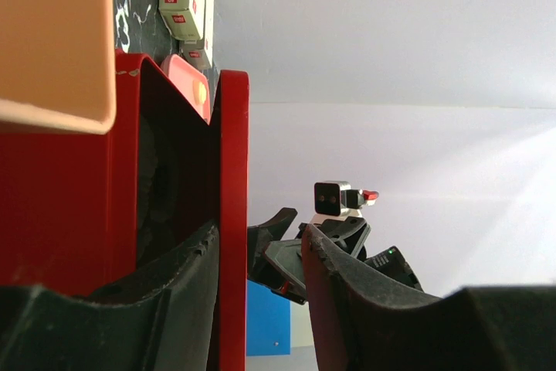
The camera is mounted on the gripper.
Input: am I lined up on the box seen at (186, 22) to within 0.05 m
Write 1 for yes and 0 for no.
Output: 0
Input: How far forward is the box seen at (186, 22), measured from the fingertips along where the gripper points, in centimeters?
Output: 29
